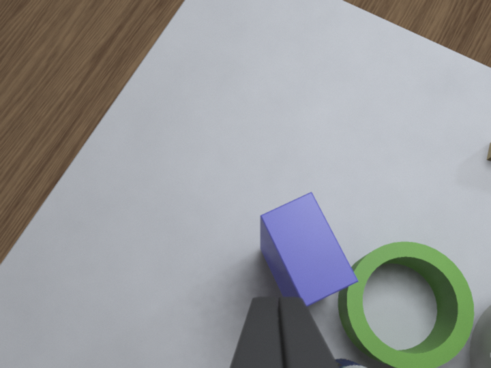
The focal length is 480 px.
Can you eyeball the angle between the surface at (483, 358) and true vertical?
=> approximately 8 degrees
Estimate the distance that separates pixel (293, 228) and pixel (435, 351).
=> approximately 6.8 inches
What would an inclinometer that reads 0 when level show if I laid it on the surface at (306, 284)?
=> approximately 0 degrees
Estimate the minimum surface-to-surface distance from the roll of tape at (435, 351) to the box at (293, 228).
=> approximately 0.4 inches
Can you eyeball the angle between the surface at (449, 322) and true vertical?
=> approximately 0 degrees
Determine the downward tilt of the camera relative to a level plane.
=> approximately 74 degrees
